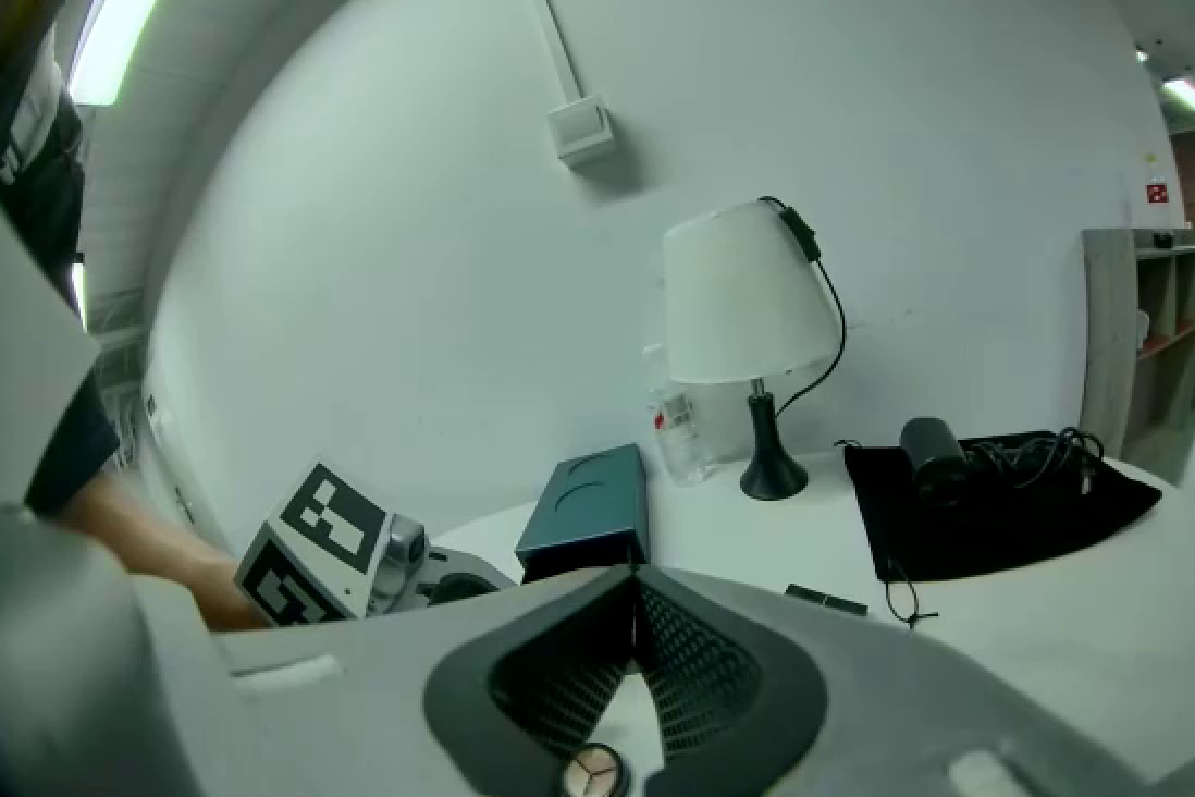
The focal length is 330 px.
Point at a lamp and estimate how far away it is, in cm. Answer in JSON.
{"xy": [747, 312], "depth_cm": 30.0}
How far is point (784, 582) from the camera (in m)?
0.293
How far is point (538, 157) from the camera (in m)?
0.448
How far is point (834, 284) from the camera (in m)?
0.455
